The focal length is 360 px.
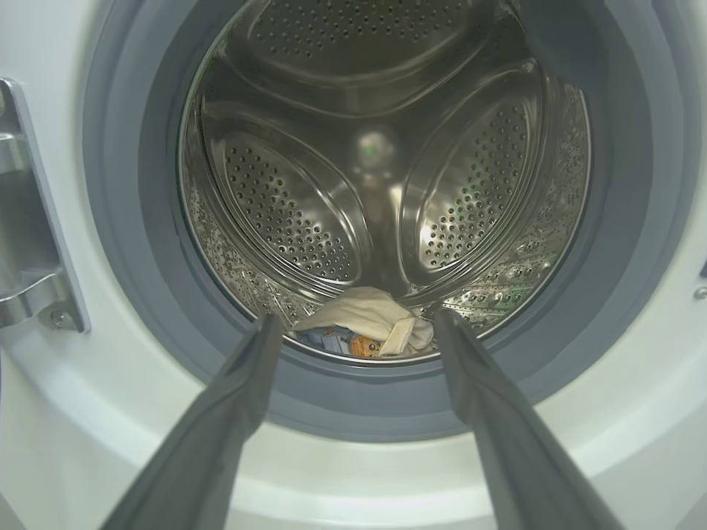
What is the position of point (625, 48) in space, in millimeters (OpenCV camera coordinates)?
(127, -102, 165)

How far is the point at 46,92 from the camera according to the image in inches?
6.91

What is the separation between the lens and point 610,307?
221 millimetres

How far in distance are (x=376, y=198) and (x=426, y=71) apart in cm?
17.8

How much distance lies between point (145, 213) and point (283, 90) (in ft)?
1.172

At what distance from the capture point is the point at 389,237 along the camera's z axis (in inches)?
22.35

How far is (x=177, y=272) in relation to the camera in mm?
237

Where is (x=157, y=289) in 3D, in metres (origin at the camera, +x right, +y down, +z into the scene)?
(-0.115, 0.015, 0.216)

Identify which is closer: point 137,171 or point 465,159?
point 137,171

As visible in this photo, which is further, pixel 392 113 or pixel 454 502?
pixel 392 113

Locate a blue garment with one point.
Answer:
(330, 341)

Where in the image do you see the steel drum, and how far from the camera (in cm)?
(310,207), 55.7 cm

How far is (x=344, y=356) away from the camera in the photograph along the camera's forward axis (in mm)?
334

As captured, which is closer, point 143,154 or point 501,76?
point 143,154

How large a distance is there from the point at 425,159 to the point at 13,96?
44.2 centimetres

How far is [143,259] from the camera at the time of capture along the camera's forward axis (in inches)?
8.17

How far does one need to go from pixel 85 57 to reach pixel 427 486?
0.357 metres

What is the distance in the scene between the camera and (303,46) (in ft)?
1.564

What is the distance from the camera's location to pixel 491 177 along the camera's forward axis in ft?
1.767
